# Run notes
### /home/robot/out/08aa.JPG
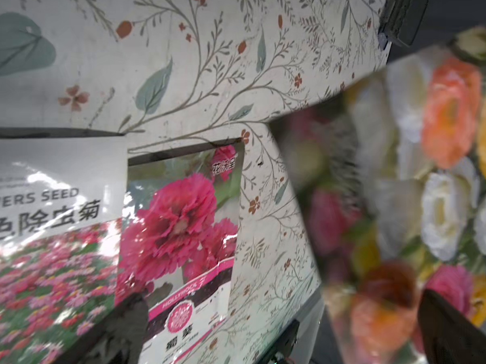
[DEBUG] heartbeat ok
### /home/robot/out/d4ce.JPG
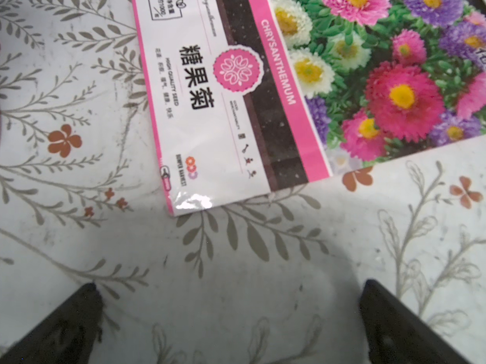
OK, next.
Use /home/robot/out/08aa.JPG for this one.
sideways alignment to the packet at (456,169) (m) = right 0.060
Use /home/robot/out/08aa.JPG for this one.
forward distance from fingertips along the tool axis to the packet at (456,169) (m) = 0.017
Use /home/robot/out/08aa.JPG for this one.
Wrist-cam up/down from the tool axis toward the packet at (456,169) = up
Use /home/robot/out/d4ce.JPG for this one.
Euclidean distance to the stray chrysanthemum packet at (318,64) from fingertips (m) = 0.097
